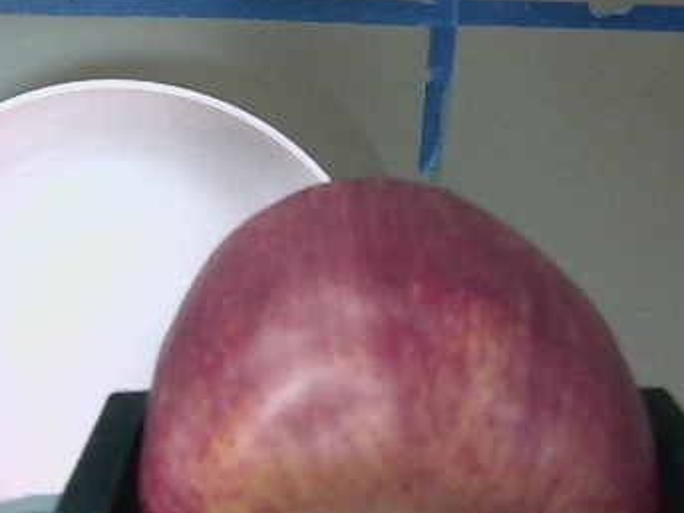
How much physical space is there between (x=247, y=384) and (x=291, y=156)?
22.6 centimetres

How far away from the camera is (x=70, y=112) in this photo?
1.084ft

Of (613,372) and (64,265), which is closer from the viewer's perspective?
(613,372)

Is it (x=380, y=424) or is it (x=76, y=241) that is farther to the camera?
(x=76, y=241)

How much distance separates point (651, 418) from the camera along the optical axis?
5.49 inches

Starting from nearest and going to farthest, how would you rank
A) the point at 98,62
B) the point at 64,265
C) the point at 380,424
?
1. the point at 380,424
2. the point at 98,62
3. the point at 64,265

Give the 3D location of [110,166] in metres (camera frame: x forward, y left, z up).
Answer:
(0.351, 0.088, 0.034)

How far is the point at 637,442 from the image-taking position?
0.391ft

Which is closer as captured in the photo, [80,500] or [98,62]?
[80,500]

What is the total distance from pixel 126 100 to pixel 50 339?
11.0cm

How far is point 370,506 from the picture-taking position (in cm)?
10.6

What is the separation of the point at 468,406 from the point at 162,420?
0.04 m

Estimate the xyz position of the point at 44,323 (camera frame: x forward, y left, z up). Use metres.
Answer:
(0.374, 0.120, -0.027)

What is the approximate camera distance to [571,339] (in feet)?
0.39

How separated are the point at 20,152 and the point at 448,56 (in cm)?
16.4

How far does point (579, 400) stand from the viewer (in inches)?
4.45

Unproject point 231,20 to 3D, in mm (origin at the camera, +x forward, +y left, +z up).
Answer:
(341, 41, 88)

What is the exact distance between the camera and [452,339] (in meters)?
0.11

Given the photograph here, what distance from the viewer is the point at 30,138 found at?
1.106 feet

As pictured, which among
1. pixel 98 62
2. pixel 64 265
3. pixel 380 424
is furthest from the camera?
pixel 64 265

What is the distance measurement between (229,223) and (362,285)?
0.830 ft

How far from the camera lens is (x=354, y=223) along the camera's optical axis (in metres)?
0.13

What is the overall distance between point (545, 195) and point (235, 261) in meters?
0.26
